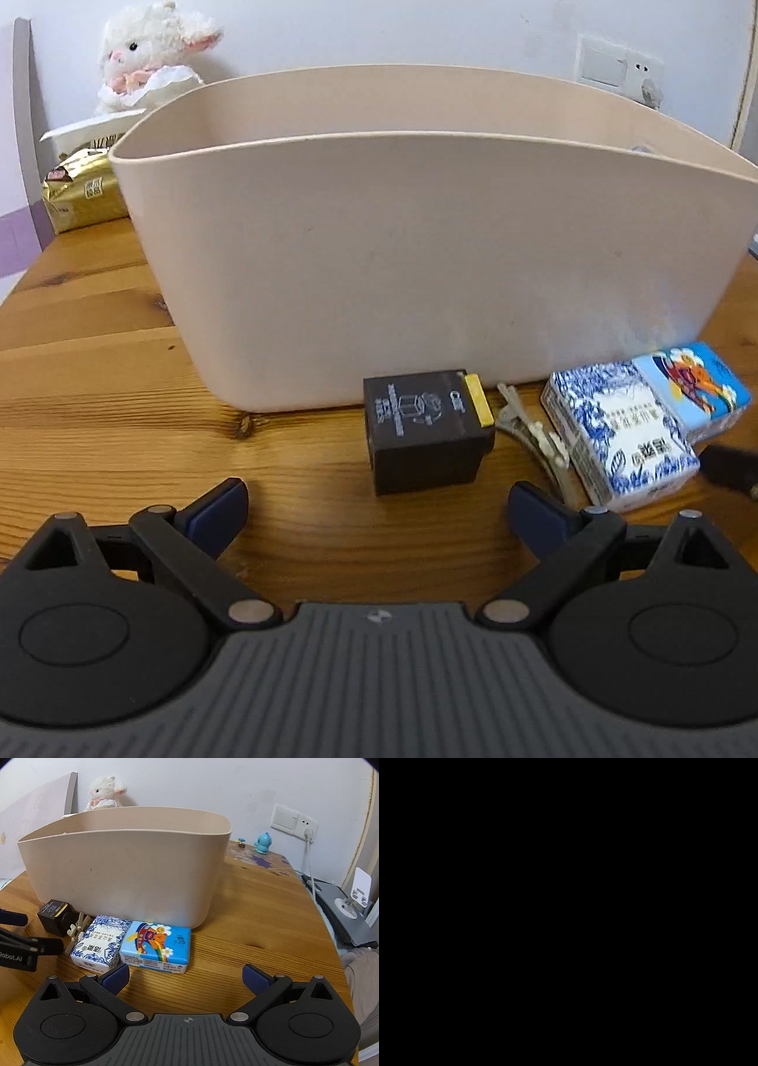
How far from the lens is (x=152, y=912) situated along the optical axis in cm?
18.1

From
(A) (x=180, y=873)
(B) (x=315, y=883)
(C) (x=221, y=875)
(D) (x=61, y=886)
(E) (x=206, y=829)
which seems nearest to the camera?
(A) (x=180, y=873)

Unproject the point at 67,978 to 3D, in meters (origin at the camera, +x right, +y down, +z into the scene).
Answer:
(-0.126, 0.056, 0.146)

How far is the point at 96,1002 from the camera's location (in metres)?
0.066

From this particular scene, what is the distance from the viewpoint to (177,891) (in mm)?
159

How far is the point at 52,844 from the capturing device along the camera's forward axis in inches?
4.93

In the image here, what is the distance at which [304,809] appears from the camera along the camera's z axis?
16.11 inches

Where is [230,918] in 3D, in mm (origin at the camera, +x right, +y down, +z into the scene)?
(57, -9, 243)

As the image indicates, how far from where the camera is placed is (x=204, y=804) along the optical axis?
1.616ft

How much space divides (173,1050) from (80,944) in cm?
15.4

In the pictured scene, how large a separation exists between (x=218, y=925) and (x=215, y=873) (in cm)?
8.6

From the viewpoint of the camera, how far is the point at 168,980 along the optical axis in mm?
164

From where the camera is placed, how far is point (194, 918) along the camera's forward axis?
0.190 metres

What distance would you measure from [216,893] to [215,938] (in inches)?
3.98

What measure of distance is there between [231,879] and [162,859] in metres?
0.221

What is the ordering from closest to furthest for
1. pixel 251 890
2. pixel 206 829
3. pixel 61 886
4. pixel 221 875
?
pixel 61 886 → pixel 206 829 → pixel 251 890 → pixel 221 875

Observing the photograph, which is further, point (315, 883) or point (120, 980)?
point (315, 883)

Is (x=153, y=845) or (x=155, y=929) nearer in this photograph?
(x=153, y=845)

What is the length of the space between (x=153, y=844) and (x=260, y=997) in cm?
12.5

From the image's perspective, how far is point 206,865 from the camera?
5.69 inches

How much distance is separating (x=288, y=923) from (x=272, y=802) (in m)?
0.456

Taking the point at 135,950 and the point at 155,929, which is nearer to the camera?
the point at 135,950

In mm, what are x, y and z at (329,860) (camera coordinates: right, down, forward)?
(545, -250, 492)
